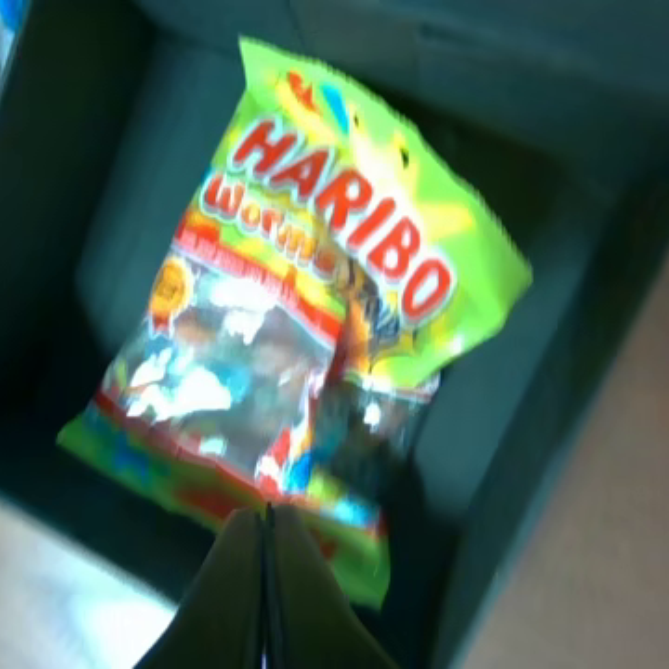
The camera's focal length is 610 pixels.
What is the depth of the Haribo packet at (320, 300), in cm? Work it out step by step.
True size ≈ 15.9 cm
Opposite edges: (216, 527), (403, 121)
Apparent size = sqrt((403 - 216)^2 + (527 - 121)^2) = 447 px
Distance from the camera = focal length * true size / apparent size = 610 * 15.9 / 447 = 21.7 cm
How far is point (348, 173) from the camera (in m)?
0.207
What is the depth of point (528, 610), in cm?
22.9
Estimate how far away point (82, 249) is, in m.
0.268
